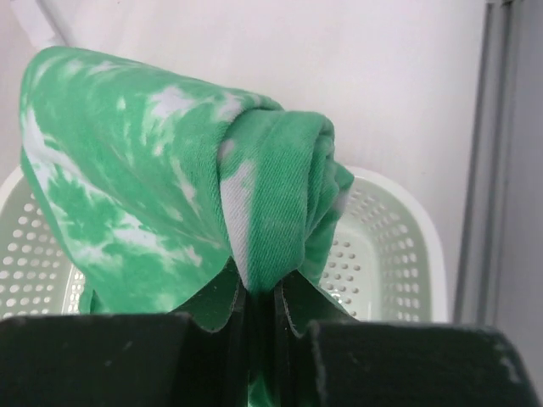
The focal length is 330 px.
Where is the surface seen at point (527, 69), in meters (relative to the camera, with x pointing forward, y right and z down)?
(0.370, 0.288, -0.155)

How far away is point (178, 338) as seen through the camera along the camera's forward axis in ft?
0.10

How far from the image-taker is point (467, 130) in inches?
13.76

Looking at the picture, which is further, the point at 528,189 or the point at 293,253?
the point at 528,189

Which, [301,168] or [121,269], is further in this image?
[121,269]

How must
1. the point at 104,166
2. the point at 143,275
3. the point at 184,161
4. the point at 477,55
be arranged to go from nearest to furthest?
1. the point at 184,161
2. the point at 104,166
3. the point at 143,275
4. the point at 477,55

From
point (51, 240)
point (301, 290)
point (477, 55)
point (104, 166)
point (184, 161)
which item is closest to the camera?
point (301, 290)

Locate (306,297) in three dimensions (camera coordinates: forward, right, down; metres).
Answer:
(0.087, 0.009, 0.024)

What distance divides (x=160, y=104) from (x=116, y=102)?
0.087 feet

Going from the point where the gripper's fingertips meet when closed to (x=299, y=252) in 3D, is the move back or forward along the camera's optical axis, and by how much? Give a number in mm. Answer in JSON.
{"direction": "back", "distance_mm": 46}

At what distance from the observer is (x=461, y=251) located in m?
0.33

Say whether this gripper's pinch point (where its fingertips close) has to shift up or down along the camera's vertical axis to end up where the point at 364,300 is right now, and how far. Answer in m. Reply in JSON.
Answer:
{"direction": "down", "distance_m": 0.070}

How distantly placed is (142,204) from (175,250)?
0.122 feet

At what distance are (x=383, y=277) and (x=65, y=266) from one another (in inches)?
12.52

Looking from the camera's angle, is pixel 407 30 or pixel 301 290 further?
pixel 407 30

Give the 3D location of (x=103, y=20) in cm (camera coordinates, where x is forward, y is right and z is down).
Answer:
(40.0, -20.4, -22.6)

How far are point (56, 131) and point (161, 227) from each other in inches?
2.89

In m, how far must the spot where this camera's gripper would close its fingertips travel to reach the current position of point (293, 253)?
0.05

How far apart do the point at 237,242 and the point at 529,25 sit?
482 mm

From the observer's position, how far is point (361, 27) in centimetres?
38.1

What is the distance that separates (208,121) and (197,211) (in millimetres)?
33

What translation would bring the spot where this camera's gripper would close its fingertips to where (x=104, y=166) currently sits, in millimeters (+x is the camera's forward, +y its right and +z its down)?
(6, -74, -39)

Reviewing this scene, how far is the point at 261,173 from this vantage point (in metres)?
0.10

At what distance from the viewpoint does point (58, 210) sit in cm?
20.9

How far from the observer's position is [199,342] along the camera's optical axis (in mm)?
32

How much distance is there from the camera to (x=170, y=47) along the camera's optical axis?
0.39 metres

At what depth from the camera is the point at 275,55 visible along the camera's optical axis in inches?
14.88
